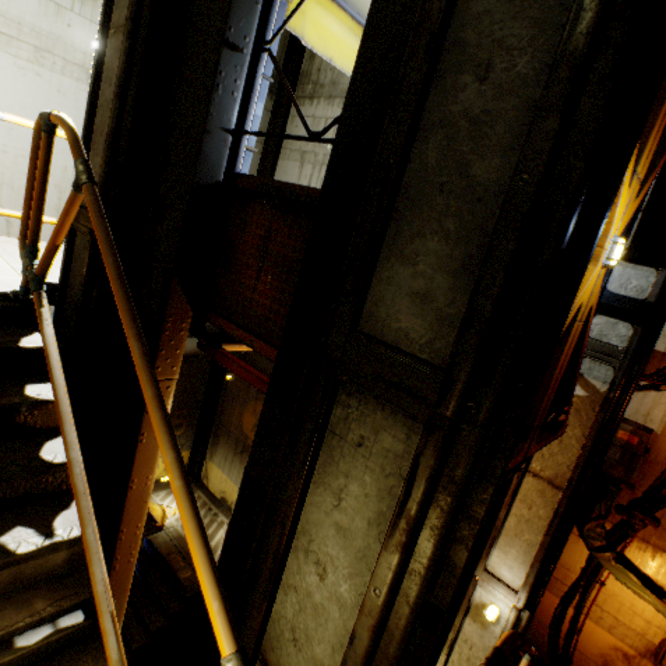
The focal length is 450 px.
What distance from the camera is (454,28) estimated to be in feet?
5.09

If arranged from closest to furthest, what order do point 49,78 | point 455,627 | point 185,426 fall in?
point 455,627 < point 49,78 < point 185,426

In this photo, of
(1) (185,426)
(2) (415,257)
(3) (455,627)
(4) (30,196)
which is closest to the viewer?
(2) (415,257)

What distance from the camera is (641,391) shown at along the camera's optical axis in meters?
6.81

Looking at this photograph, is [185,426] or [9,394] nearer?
[9,394]

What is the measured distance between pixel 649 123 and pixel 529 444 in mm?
2317

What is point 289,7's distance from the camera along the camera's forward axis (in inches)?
159

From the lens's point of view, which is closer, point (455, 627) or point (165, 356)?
point (165, 356)

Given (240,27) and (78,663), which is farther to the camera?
(240,27)

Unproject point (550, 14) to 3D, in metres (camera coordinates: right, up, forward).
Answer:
(0.65, 0.97, 1.36)

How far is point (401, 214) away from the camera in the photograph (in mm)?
1683

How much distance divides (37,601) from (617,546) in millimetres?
7524

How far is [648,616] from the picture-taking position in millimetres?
6790

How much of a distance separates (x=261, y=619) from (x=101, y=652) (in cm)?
112

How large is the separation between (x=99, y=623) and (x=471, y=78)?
9.72 feet

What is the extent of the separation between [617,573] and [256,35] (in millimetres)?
8176

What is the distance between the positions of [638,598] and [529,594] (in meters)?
2.81

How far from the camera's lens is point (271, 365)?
10655 mm

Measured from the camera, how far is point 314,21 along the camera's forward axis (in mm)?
4363

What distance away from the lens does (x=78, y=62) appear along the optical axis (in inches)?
314

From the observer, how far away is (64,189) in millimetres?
8572

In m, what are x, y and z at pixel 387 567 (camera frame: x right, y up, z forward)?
(0.19, -0.84, 1.65)

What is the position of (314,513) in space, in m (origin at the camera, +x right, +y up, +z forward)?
(-0.09, -0.77, 1.95)
